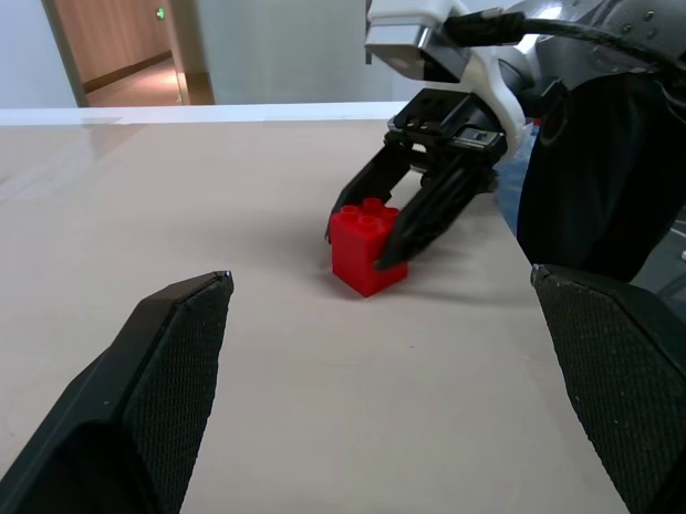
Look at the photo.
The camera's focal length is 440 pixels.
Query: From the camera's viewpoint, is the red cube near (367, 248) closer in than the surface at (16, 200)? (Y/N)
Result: Y
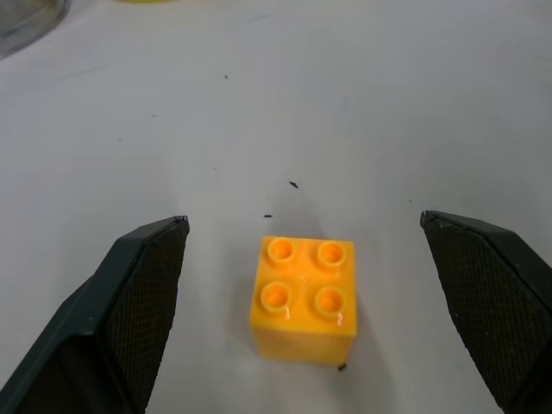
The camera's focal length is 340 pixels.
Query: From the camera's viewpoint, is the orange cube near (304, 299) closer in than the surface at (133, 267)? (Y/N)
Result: N
